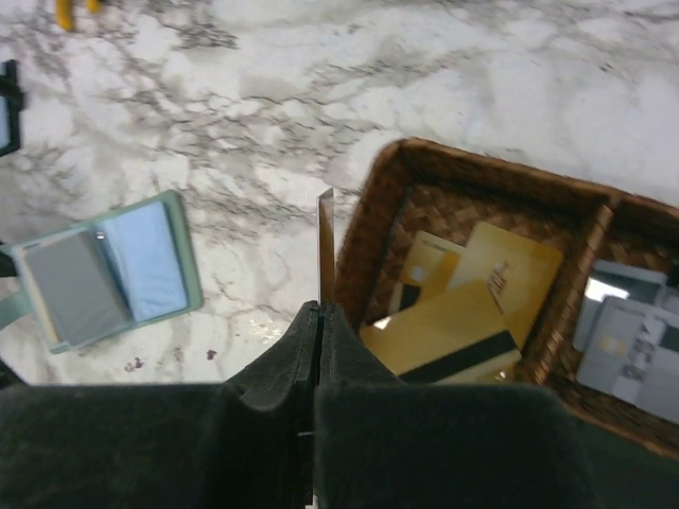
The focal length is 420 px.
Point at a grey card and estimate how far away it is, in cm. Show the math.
Position in the image: (69, 270)
Edges: (56, 242), (100, 337)
Span in pixels = √((100 - 56)² + (337 - 242)²) = 105 px
Physical span ≈ 8.9 cm
Depth = focal length · physical span / span in pixels = 420 · 8.9 / 105 = 35.6 cm
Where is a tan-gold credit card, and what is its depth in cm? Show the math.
Position in the image: (517, 267)
Edges: (459, 262), (543, 301)
Span in pixels = √((543 - 459)² + (301 - 262)²) = 93 px
Physical span ≈ 5.4 cm
Depth = focal length · physical span / span in pixels = 420 · 5.4 / 93 = 24.4 cm
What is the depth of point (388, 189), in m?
0.247
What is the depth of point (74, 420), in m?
0.032
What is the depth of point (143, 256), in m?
0.369
